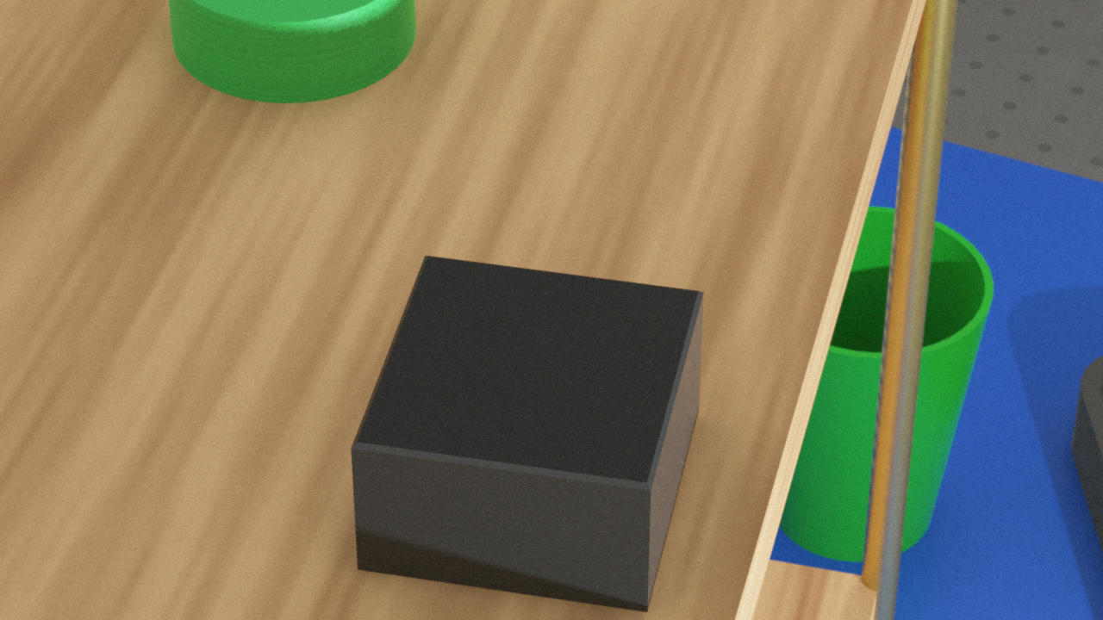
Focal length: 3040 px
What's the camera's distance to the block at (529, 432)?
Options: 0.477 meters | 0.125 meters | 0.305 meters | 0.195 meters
0.477 meters
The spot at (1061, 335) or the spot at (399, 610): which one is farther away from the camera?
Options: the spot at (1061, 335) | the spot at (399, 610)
the spot at (1061, 335)
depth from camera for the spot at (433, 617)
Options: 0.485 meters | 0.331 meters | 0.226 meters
0.485 meters
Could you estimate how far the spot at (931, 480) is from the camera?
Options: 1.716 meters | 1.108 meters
1.108 meters
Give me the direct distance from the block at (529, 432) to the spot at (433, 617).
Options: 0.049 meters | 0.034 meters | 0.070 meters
0.034 meters
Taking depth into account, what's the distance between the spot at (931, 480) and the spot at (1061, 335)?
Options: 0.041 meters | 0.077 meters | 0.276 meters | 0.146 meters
0.146 meters
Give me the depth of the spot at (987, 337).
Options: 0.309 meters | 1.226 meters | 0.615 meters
1.226 meters
